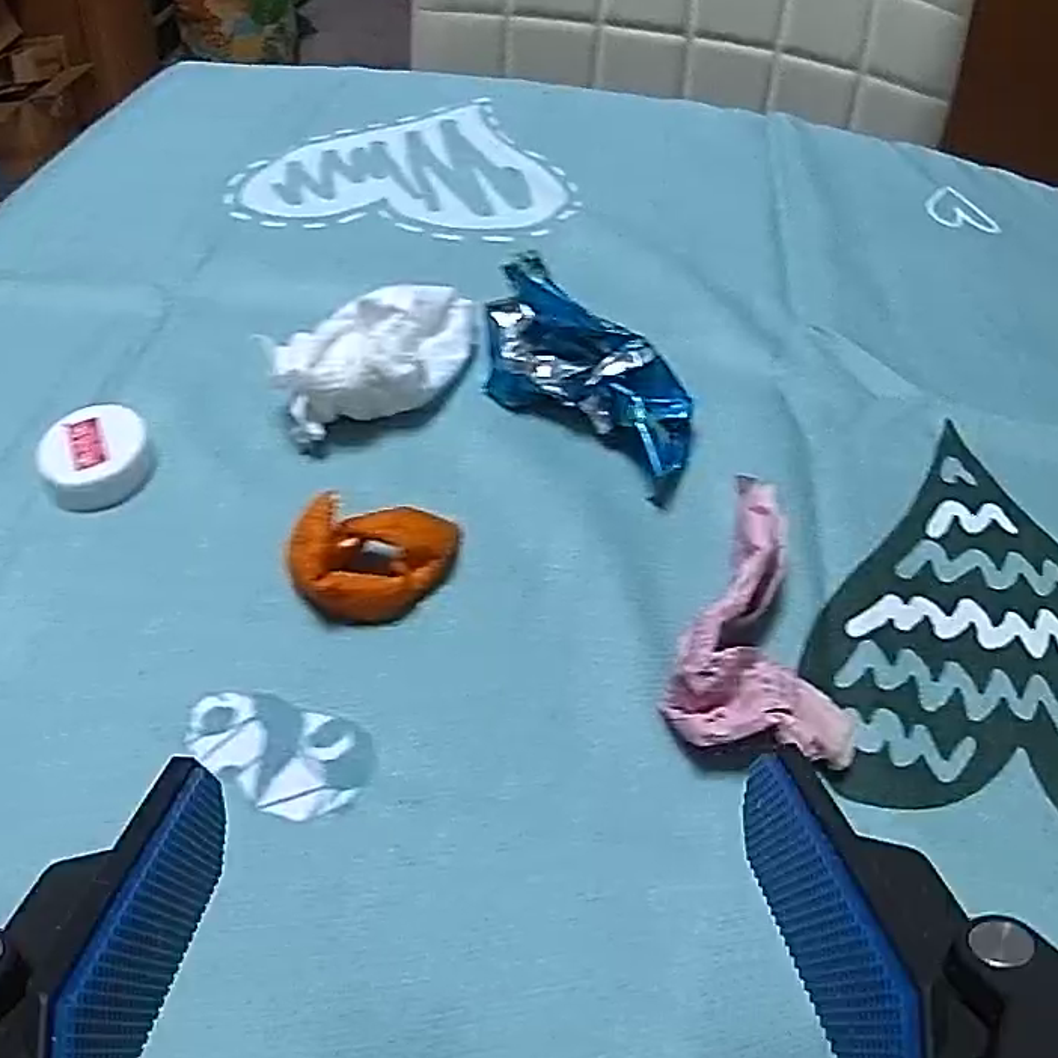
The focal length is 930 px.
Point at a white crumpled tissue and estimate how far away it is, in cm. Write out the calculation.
Position in the image: (382, 360)
Edge pixels: (360, 297), (398, 418)
Size in the image = sqrt((398 - 360)^2 + (418 - 297)^2) = 127 px
Actual size: about 4.2 cm
Depth = focal length * actual size / size in the image = 930 * 4.2 / 127 = 30.8 cm
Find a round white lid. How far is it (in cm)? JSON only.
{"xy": [95, 460], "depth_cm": 27.9}
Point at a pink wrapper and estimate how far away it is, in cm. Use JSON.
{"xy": [737, 662], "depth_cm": 22.6}
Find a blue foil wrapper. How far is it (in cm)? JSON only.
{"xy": [591, 385], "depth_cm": 29.0}
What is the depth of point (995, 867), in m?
0.202
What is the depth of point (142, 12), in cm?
195.9
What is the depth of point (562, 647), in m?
0.249
